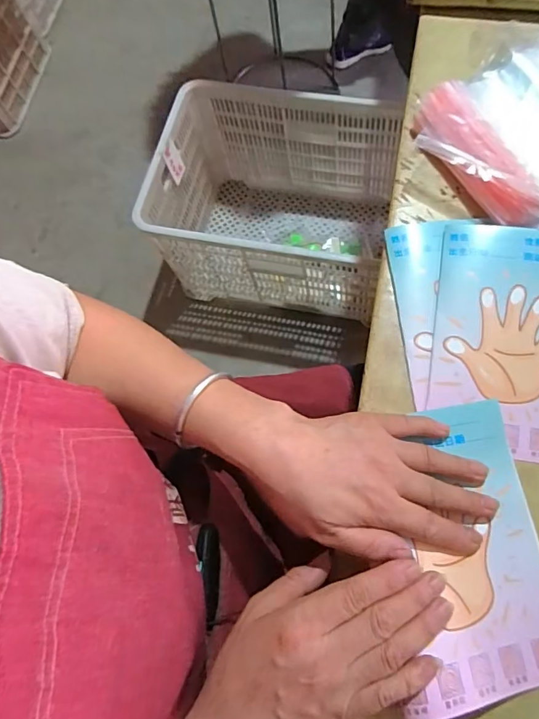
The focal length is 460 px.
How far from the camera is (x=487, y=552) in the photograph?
0.338 metres

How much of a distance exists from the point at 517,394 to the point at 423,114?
0.304 m

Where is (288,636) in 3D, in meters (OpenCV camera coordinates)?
(0.014, 0.176, 0.289)

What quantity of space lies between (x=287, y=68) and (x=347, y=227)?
0.710 m

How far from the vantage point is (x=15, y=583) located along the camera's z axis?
0.727 ft

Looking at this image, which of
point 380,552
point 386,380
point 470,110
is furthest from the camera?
point 470,110

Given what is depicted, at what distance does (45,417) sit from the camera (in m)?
0.273

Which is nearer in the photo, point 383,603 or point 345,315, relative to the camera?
point 383,603

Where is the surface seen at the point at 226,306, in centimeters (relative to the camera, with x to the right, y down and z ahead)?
(-11.3, -14.7, 132.2)

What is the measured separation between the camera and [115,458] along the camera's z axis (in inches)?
11.89

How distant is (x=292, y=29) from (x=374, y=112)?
0.968 m

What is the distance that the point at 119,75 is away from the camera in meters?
1.757

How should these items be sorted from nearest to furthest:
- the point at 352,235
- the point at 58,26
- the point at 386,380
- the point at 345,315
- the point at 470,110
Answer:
the point at 386,380 → the point at 470,110 → the point at 345,315 → the point at 352,235 → the point at 58,26

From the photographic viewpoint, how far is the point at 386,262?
442 mm

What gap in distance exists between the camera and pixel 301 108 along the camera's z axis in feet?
3.712

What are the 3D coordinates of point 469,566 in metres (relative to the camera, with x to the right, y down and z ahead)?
(0.154, 0.159, 0.333)

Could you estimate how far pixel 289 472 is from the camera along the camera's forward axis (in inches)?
12.86

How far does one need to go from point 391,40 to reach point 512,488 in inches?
62.29

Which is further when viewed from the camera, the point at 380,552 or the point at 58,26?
the point at 58,26

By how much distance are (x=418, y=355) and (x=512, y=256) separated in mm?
127

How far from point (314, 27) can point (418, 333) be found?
1.832 meters

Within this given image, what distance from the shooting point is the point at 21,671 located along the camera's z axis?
0.698 ft
